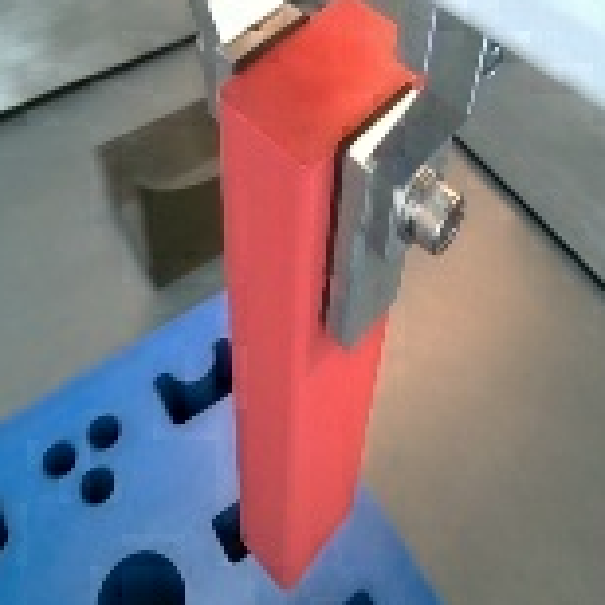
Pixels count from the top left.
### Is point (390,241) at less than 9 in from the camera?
Yes

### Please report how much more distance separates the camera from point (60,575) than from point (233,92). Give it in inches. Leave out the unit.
6.3

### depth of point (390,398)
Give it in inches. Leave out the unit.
16.5

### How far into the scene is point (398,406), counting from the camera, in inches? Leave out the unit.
16.4

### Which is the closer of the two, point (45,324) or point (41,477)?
point (41,477)

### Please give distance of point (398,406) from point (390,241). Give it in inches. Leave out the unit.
11.8

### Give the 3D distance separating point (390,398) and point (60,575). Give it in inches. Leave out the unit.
8.9

